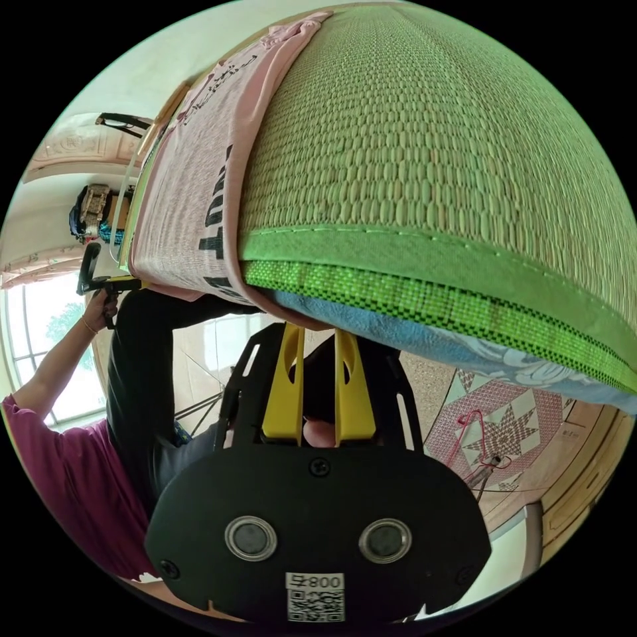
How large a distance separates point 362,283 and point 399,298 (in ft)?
0.048

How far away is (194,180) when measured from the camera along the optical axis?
134 millimetres

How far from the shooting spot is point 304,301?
4.19 inches

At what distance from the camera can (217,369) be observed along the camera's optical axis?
1.428m

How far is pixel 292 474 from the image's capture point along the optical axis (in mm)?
42

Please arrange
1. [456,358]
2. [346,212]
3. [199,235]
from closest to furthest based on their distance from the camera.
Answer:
[346,212]
[456,358]
[199,235]

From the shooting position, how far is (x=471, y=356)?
0.075m

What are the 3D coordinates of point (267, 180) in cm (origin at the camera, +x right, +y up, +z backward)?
(-3.0, 8.0, -8.3)

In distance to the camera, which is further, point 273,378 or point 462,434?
point 462,434

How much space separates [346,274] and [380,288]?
0.015 metres

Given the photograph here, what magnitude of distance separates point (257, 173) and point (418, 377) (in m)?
0.732

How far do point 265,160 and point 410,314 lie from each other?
0.118 m

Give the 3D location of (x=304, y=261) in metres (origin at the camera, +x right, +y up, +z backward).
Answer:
(-0.007, 0.026, -0.075)

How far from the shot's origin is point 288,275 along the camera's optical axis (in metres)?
0.083

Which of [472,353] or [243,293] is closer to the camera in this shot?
[472,353]

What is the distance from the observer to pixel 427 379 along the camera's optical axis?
1.991ft

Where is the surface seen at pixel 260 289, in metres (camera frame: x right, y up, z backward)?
(-0.038, 0.022, -0.112)

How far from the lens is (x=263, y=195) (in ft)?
0.279

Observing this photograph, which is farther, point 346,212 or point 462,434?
point 462,434

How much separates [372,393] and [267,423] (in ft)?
0.141

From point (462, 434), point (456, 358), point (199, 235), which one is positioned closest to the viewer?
point (456, 358)

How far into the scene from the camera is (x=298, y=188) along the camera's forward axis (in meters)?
0.073

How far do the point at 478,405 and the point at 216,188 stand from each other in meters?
0.864
